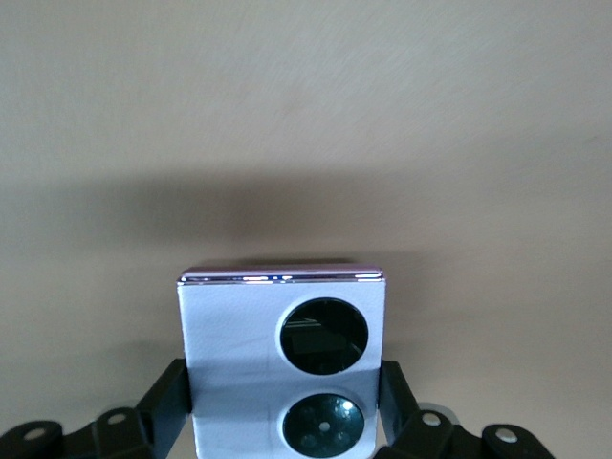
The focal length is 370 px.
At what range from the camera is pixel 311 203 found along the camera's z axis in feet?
0.491

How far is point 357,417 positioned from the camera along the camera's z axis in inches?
5.34

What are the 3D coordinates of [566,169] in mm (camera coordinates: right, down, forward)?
(107, -27, 153)

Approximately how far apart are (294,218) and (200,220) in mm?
37

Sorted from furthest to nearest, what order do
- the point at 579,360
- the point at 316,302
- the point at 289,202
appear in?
the point at 579,360
the point at 289,202
the point at 316,302

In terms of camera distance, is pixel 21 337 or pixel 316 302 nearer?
pixel 316 302

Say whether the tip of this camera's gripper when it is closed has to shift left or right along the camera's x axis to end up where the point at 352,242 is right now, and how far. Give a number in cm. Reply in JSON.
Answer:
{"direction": "right", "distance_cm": 2.8}

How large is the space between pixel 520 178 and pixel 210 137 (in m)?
0.126

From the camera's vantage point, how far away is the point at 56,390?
6.41 inches

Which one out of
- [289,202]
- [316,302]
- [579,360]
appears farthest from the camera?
[579,360]

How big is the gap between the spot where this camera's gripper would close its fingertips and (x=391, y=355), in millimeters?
49

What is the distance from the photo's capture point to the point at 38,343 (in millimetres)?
157

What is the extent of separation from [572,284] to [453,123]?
9.3cm

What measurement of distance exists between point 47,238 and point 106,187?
0.032 metres

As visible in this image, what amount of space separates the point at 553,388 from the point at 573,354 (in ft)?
0.065

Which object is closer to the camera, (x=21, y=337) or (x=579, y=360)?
(x=21, y=337)

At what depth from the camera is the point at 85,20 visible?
12.8cm

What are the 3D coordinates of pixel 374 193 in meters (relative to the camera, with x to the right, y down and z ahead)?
(0.026, -0.016, 0.150)

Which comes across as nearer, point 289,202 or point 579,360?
point 289,202

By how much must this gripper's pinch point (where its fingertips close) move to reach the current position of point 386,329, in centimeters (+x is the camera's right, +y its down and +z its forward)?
(4.5, -1.9, 0.2)

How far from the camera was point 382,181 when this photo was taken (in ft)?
0.489

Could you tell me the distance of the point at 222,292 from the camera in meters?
0.126

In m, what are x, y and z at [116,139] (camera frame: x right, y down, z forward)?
(-0.072, -0.036, 0.138)

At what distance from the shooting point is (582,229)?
160 millimetres

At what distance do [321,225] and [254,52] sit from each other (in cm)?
7.0

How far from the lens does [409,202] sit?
0.152 metres

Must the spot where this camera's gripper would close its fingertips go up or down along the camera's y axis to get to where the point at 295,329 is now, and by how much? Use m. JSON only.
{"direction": "up", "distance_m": 0.029}
